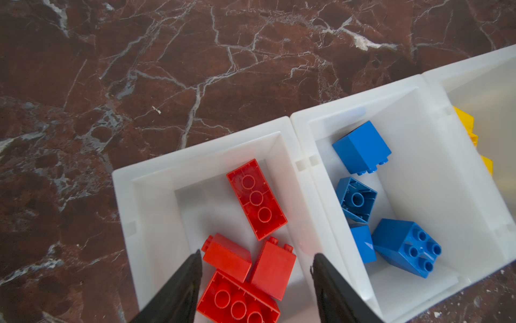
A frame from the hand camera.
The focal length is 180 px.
1. In a coordinate system for this image where y increases upward, would the blue lego at (362, 150) get a lower y value than the red lego at (262, 210)?
No.
2. If the blue lego at (362, 150) were pushed to the right in the image, would it end up nearer the photo's centre?
No.
3. If this photo were flipped horizontally, which side of the red lego at (262, 210) would the blue lego at (362, 150) appear on, left or right?
Left.
4. If I flick the white plastic bin at (427, 193) sideways toward whichever left-or-right border of the image is farthest, does it go left or right?
Left.
